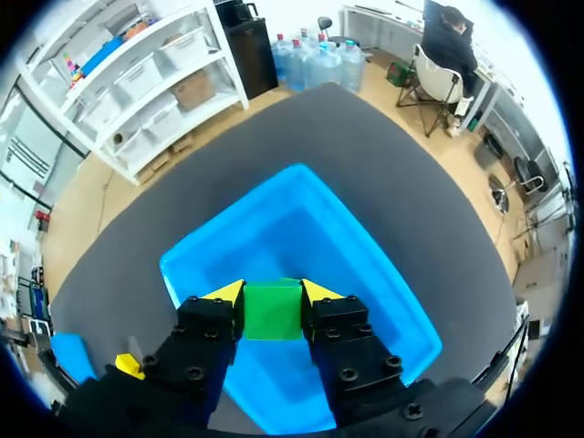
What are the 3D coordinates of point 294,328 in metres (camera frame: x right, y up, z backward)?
(0.008, -0.071, -0.103)

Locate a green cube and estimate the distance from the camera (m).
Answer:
[272,315], 0.105 m

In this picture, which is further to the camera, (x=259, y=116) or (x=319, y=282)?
(x=259, y=116)

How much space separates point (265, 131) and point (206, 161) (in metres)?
0.106

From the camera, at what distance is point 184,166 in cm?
29.4

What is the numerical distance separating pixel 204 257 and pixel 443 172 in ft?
1.166

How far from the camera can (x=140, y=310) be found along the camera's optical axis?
211 millimetres

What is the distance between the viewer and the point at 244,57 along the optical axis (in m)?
1.026

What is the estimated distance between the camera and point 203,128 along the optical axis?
4.445 ft

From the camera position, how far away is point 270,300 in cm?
10.7

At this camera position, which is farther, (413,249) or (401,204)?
(401,204)

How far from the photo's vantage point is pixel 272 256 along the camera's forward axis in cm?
20.9

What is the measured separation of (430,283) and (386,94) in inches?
68.58

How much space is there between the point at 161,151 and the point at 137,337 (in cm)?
145.3

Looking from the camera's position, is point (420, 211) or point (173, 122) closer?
point (420, 211)

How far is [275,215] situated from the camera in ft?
0.676

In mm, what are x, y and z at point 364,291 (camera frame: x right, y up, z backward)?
(88, -82, -178)

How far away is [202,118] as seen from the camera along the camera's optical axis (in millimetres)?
1195
